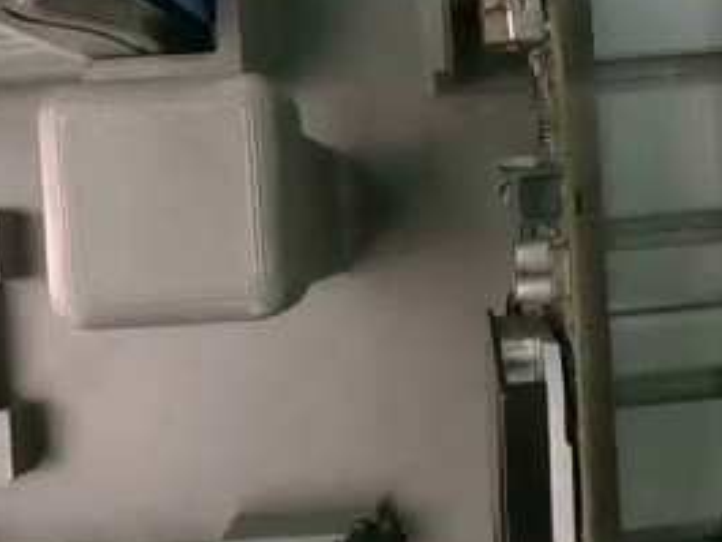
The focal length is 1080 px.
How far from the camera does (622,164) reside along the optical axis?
0.264 meters

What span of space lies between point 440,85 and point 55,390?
120 mm

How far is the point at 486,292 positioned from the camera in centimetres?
26.6

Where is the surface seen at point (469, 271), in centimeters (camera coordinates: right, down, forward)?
(2.7, 0.0, 26.6)

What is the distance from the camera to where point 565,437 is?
7.40 inches

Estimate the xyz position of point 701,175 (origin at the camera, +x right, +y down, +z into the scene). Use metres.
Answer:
(0.086, -0.024, 0.261)

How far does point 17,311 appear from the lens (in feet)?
0.901

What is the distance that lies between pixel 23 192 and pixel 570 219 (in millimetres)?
148

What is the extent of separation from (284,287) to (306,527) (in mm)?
139

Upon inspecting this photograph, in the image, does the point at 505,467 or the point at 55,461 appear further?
the point at 55,461

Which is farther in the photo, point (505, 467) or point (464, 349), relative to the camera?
point (464, 349)

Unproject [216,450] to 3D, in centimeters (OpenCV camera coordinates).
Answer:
(-3.5, 4.4, 27.3)

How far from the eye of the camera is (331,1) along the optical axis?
266 millimetres

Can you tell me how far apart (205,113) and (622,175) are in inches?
6.35

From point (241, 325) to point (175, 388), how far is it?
0.022 m

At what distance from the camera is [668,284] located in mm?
264

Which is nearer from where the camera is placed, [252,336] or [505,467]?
[505,467]

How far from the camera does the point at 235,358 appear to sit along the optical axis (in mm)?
272

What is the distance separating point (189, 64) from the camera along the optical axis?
0.753 ft

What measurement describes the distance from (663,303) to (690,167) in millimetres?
35

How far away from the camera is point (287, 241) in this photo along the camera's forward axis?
130 mm
